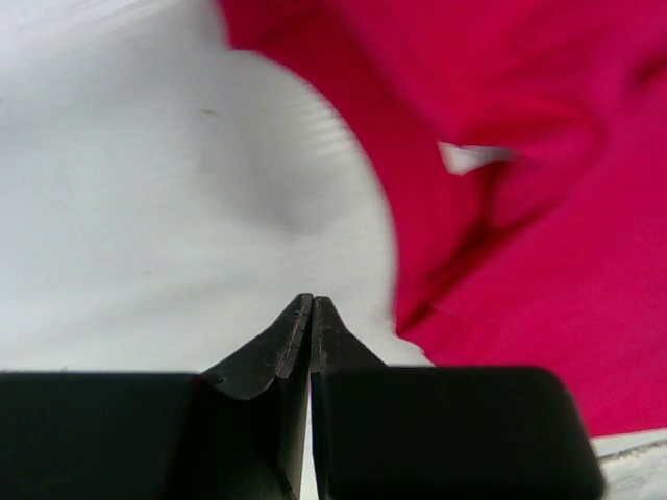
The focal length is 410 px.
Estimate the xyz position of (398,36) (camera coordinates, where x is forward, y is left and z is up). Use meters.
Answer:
(0.124, -0.022, 0.068)

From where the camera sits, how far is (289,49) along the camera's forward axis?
12.7 cm

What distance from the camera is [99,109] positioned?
13.0cm

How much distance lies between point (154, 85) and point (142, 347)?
12.7cm

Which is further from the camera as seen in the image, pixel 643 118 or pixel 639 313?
pixel 639 313

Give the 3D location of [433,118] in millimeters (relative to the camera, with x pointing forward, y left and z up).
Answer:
(138, -36, 47)

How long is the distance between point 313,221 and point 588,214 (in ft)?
0.41

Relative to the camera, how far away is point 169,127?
13.6cm

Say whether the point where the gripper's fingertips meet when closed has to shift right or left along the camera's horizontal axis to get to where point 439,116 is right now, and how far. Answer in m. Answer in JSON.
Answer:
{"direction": "right", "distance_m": 0.043}

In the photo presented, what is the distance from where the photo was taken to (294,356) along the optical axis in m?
0.09

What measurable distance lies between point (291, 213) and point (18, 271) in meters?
0.11

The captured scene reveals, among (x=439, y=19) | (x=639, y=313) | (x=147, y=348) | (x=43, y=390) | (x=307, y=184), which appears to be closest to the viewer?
(x=43, y=390)

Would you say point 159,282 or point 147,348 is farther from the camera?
point 147,348

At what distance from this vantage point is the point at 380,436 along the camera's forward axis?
32 mm

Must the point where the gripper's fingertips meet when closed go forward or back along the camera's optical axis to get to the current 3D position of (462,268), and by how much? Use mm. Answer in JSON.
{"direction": "forward", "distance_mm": 45}

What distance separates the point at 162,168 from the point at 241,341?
98 mm

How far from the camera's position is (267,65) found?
12.9 centimetres

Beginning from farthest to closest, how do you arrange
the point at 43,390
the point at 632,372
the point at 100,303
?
the point at 632,372 > the point at 100,303 > the point at 43,390

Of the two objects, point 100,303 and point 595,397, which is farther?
point 595,397

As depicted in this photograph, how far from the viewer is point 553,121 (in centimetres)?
14.8

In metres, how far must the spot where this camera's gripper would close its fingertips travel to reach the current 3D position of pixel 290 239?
0.04

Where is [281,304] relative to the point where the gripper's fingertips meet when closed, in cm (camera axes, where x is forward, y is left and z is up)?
(4.5, 1.7, -0.6)

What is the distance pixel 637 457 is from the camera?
393 mm

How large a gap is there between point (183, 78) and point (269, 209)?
55 mm

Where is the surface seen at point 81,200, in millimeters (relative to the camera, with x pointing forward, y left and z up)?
(148, 90, 20)

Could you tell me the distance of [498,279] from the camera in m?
0.20

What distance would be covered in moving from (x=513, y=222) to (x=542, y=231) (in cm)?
1.7
